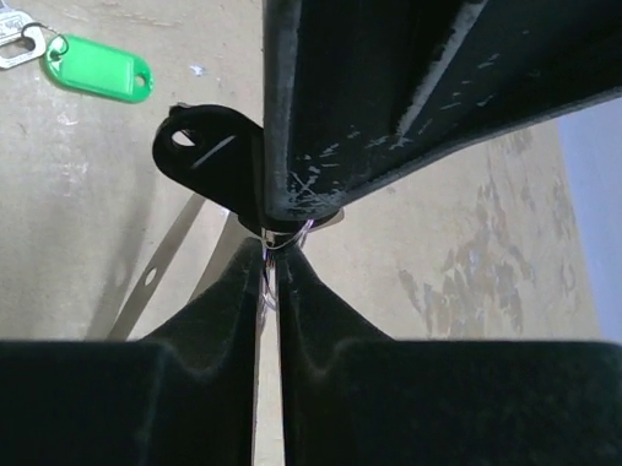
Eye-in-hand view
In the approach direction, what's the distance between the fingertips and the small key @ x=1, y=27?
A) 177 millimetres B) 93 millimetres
B
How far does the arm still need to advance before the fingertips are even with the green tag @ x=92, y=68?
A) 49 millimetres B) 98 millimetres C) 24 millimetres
B
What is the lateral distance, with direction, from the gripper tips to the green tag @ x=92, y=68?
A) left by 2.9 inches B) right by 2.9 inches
A
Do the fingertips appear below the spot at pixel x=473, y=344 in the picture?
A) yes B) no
B
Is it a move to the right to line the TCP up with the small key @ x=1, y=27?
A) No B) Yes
A
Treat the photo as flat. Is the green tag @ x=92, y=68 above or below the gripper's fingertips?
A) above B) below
A
